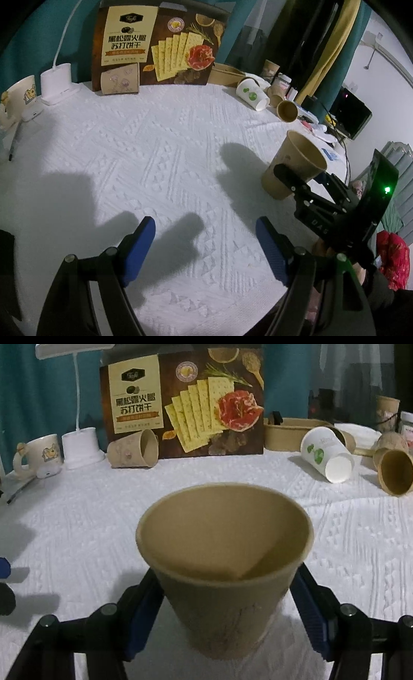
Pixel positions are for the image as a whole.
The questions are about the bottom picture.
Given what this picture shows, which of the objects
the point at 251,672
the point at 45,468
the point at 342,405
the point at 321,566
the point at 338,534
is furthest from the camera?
the point at 342,405

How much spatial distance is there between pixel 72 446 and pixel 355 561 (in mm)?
591

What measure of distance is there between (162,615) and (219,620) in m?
0.080

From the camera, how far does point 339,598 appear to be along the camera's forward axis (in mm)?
142

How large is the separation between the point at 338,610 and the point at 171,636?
10.8 centimetres

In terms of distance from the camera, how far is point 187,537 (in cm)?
12.8

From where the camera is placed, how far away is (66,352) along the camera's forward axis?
11.19 inches

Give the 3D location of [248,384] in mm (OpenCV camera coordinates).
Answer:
(77, -241, 381)

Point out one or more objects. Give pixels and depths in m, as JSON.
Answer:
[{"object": "brown paper cup", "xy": [224, 571], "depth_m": 0.144}, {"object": "cracker box", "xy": [183, 404], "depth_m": 0.406}, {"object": "white cup", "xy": [327, 456], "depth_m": 0.290}, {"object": "mug", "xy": [38, 456], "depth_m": 0.439}]

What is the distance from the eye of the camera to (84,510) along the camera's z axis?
0.294 meters

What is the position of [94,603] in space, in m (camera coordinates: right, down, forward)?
(-0.092, 0.074, 0.158)

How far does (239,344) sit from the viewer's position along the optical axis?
34.2 centimetres

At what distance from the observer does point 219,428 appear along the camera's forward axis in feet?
1.403

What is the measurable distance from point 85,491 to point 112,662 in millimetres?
354

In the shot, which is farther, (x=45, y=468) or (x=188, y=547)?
(x=45, y=468)

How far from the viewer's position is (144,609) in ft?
0.283

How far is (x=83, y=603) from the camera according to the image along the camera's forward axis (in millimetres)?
158

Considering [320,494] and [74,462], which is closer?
[320,494]
